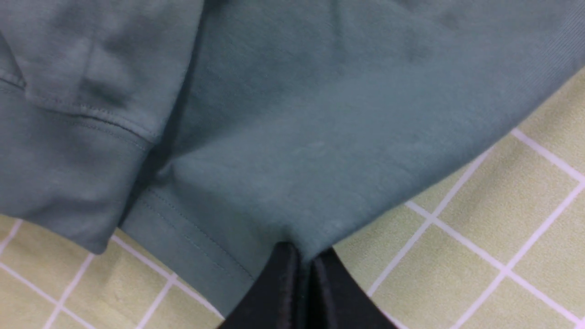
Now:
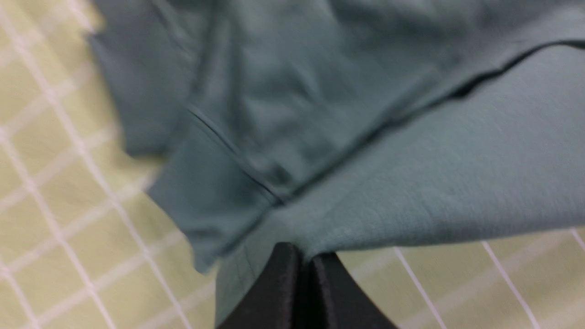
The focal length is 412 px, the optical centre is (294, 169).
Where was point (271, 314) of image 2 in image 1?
on the gripper
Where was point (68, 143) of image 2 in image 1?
out of view
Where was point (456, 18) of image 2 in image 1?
out of view
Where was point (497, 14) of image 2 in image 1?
out of view
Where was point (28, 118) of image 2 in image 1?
out of view
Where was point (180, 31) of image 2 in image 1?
out of view
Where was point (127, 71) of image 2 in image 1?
out of view
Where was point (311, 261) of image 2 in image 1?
on the gripper
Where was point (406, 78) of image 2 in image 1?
out of view
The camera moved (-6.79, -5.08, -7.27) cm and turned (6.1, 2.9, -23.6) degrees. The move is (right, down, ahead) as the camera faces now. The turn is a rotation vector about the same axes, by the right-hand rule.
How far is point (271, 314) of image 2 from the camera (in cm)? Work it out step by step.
In image 1: it moves with the camera, so can't triangulate
Depth by eye ≈ 7.8 cm
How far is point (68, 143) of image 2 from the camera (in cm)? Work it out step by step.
In image 1: out of view, so can't triangulate
Depth by eye ≈ 27.4 cm
